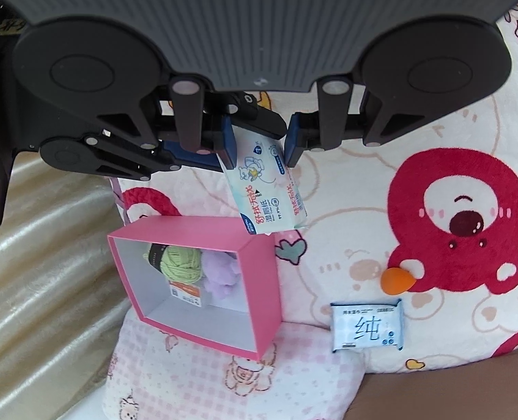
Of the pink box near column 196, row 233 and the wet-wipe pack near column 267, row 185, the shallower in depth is the wet-wipe pack.
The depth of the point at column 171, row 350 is 0.477 m.
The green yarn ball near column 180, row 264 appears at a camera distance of 0.402 m.
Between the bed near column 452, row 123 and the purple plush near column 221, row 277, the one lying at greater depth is the purple plush.
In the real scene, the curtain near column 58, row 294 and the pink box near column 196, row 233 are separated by 0.593 m, point to point.
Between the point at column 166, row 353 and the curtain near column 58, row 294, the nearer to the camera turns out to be the point at column 166, row 353.
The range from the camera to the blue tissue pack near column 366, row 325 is 0.341 m.
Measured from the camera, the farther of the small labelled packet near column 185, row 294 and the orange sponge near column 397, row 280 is the small labelled packet.
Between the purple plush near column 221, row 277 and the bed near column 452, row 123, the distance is 0.408 m.
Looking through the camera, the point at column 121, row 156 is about 0.150 m away.
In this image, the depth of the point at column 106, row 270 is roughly 0.744 m.
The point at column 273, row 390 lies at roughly 0.355 m from the camera.
